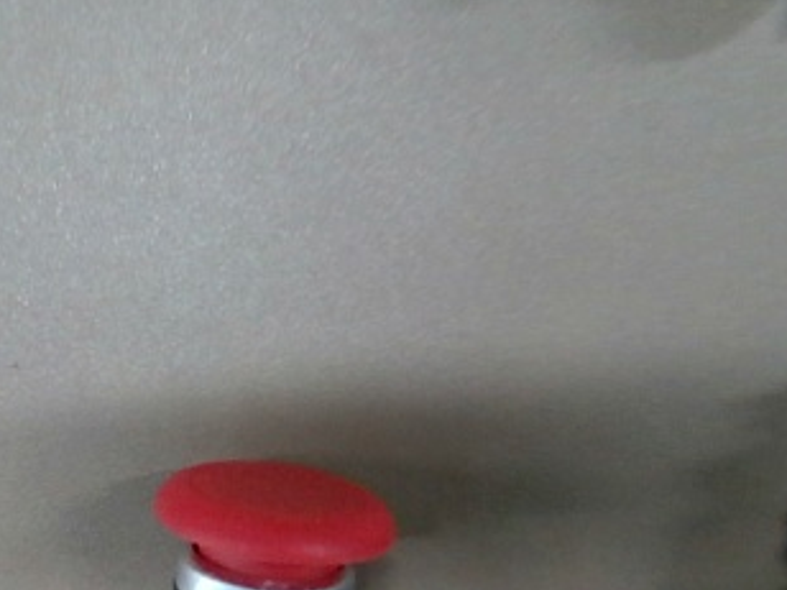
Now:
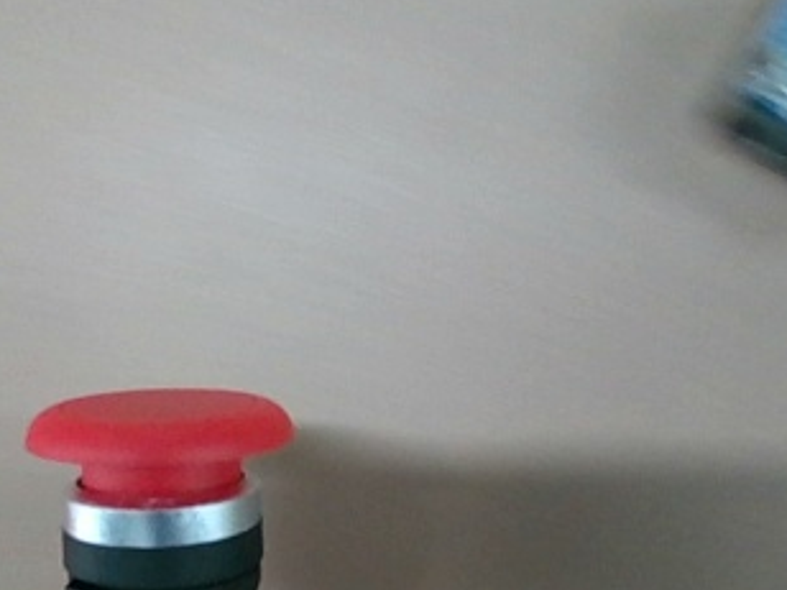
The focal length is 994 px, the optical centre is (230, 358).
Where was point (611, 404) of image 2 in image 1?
[330, 214]
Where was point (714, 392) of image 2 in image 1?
[441, 177]
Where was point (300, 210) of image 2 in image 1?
out of view
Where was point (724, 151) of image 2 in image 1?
out of view
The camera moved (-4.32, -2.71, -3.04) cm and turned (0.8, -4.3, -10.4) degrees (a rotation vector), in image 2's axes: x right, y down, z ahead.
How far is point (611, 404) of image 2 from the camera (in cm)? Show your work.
In image 1: (330, 214)
Lens distortion: small
Without the rotation = (330, 214) rotated by (-0.8, 4.3, 10.4) degrees = (429, 254)
Parallax in x = 429 - 611 = -182 px
Pixels from centre = 429 - 230 = 199 px
Depth = (focal length * move right - pixels from centre * move ahead) / parallax = (994 * (-4.32) - 199 * (-3.04)) / (-182) = (-4294.08 - (-604.96)) / (-182) = -3689.12 / (-182) = 20.3 cm
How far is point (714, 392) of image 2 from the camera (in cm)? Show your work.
In image 1: (441, 177)
Lens distortion: small
Without the rotation = (441, 177) rotated by (-0.8, 4.3, 10.4) degrees = (548, 236)
Parallax in x = 548 - 714 = -166 px
Pixels from centre = 548 - 230 = 318 px
Depth = (focal length * move right - pixels from centre * move ahead) / parallax = (994 * (-4.32) - 318 * (-3.04)) / (-166) = (-4294.08 - (-966.72)) / (-166) = -3327.36 / (-166) = 20.0 cm
